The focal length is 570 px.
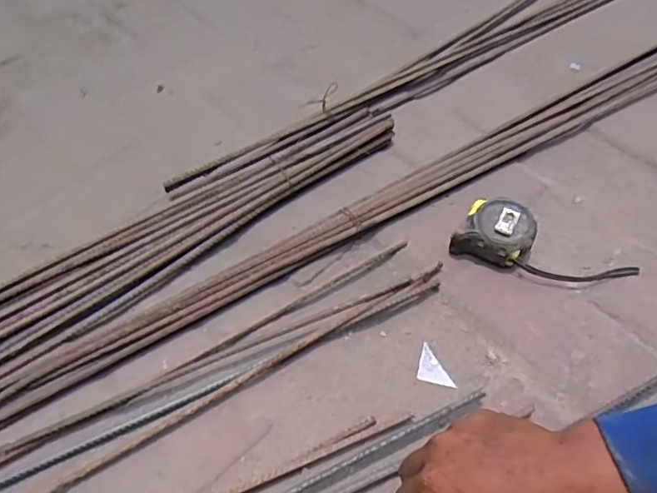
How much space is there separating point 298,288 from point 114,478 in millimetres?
257

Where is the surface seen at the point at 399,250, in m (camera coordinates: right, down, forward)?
(0.081, 0.004, 0.651)

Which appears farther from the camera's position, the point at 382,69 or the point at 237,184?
the point at 382,69

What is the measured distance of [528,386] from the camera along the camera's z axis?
558 mm

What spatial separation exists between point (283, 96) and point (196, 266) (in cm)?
30.1

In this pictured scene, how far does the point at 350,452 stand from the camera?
518 mm

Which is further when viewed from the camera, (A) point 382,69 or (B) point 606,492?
(A) point 382,69

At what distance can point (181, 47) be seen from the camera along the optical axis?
89.7 cm

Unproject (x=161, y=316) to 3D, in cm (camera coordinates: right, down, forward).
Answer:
(-17.3, 7.3, 58.9)

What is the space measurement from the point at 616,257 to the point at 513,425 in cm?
32.2

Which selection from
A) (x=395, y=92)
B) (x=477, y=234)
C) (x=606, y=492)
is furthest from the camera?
(x=395, y=92)

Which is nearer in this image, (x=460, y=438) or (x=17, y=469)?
(x=460, y=438)

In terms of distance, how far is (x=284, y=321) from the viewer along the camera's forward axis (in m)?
0.599

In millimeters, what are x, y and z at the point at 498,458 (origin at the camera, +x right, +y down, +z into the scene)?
(110, 137, 370)

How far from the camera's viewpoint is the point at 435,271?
2.041ft

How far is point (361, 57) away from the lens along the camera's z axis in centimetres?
84.8

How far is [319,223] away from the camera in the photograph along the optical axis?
65.5cm

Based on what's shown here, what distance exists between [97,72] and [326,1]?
379 millimetres

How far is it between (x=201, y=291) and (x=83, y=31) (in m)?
0.581

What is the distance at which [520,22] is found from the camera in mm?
855

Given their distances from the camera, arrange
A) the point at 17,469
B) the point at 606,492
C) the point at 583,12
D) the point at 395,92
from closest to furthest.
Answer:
the point at 606,492
the point at 17,469
the point at 395,92
the point at 583,12

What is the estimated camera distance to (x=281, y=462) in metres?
0.527

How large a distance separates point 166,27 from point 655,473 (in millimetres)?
894
